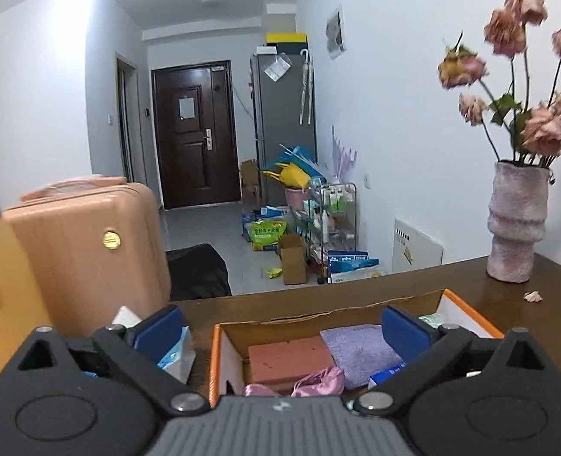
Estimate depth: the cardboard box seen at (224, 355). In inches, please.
Around 13.9 inches.

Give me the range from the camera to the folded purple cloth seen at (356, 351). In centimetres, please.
Around 36.7 centimetres.

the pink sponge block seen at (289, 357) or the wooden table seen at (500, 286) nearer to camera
The pink sponge block.

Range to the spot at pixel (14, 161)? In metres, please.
Around 2.116 metres.

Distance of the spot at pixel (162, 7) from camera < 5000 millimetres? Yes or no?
Yes.

